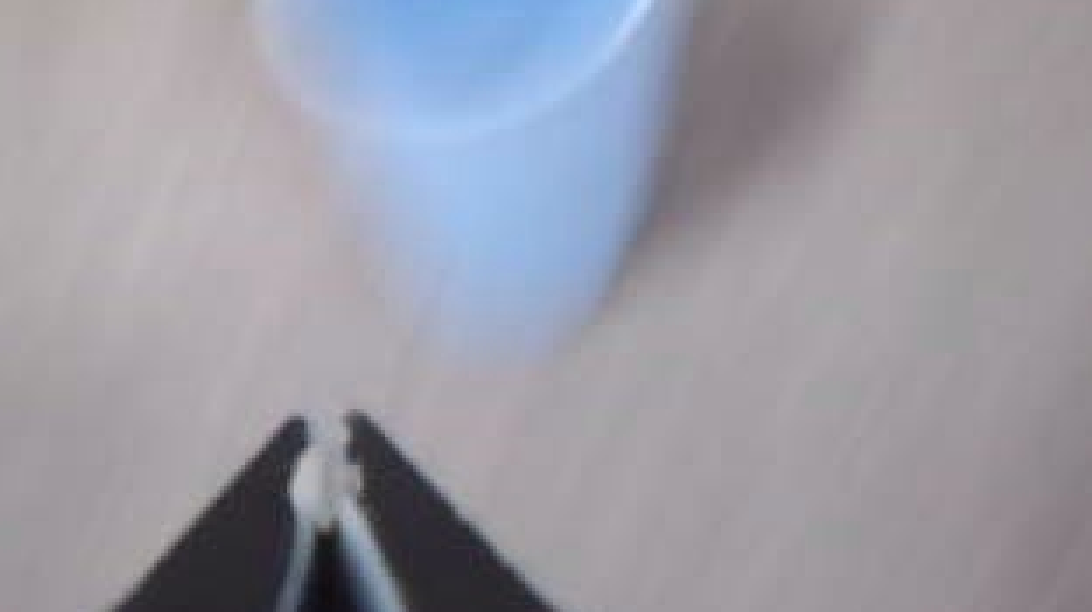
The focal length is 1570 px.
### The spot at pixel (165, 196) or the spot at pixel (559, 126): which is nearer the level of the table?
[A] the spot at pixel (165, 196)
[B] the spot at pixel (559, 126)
A

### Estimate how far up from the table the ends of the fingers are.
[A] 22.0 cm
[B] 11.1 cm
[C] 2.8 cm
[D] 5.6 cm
A

